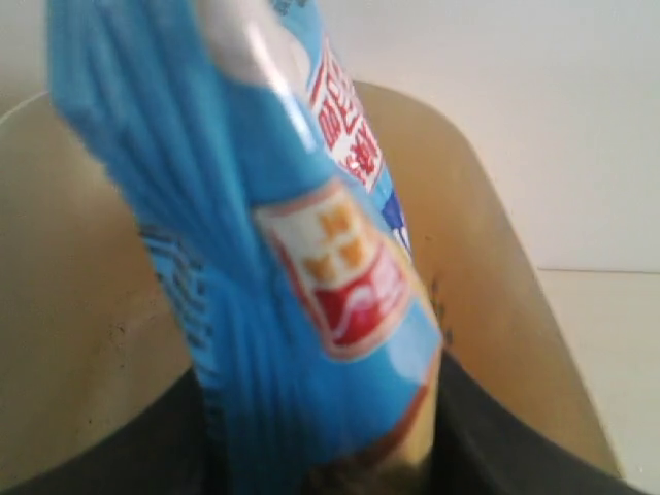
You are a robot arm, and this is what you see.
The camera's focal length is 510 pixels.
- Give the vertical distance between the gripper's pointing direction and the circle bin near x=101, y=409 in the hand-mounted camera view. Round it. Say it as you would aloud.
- Down by ten centimetres
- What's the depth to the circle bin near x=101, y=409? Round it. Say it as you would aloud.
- Twenty-five centimetres
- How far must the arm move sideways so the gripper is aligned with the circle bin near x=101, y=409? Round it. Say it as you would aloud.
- Left by eleven centimetres
